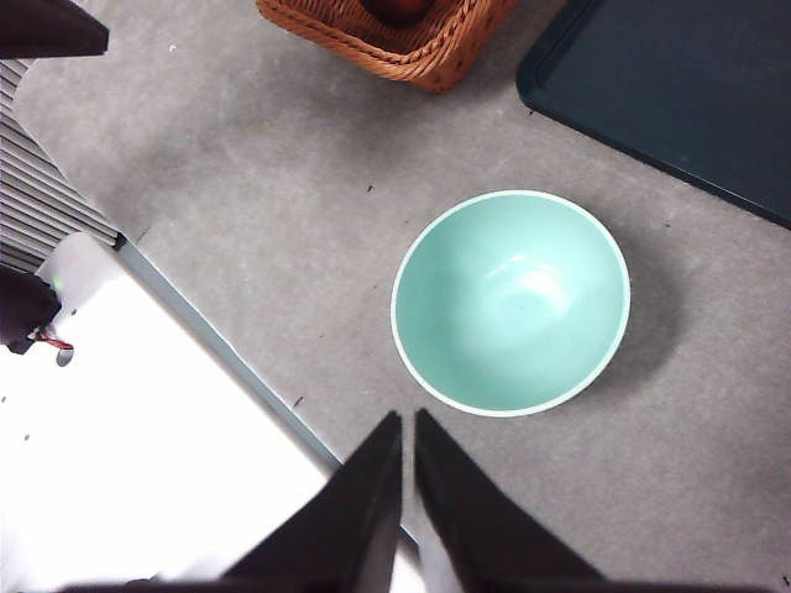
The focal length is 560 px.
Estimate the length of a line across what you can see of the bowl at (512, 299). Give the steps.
Physical span ≈ 12.2 cm
Opposite edges: (391, 304), (629, 304)
Span in pixels = 629 − 391 = 238 px
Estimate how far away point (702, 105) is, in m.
0.327
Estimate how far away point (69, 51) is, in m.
0.262
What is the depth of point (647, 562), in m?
0.268
